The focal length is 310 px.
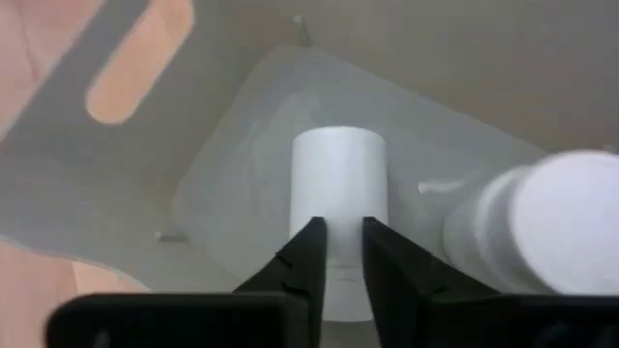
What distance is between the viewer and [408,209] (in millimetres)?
141

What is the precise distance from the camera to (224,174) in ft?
0.512

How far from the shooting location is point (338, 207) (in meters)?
0.105

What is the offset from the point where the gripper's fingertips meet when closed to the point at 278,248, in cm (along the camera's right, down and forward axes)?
(-2.6, 1.6, 3.6)

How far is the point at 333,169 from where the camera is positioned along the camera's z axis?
0.108 meters

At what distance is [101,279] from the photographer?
0.154 m

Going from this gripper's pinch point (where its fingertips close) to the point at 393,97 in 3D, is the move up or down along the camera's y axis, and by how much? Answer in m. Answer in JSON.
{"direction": "up", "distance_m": 0.057}

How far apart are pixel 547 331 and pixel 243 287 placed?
0.048m

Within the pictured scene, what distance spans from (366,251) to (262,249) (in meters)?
0.067

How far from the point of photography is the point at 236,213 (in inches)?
5.94

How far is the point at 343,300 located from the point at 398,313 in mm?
35

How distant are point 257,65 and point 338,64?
4.3 cm

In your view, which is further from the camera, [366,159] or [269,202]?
[269,202]

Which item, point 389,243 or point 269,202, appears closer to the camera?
point 389,243

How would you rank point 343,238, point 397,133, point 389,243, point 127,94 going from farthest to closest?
point 127,94
point 397,133
point 343,238
point 389,243

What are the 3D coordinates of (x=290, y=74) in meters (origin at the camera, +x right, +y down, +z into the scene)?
(-0.010, -0.052, 0.163)

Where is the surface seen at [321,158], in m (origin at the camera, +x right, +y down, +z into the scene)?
(0.004, -0.006, 0.110)

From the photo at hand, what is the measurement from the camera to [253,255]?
146 mm

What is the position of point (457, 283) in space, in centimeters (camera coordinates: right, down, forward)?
(2.9, 2.1, 6.1)

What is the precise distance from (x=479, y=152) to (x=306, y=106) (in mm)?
84

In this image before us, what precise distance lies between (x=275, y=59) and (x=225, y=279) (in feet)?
0.371

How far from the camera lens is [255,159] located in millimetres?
155

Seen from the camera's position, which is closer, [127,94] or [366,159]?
[366,159]

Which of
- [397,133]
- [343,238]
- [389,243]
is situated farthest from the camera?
[397,133]

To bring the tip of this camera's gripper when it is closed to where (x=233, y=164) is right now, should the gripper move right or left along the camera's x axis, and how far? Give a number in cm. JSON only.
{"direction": "left", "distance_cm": 4.9}

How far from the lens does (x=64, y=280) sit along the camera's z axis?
0.516 ft

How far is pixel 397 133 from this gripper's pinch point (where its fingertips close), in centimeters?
6.3
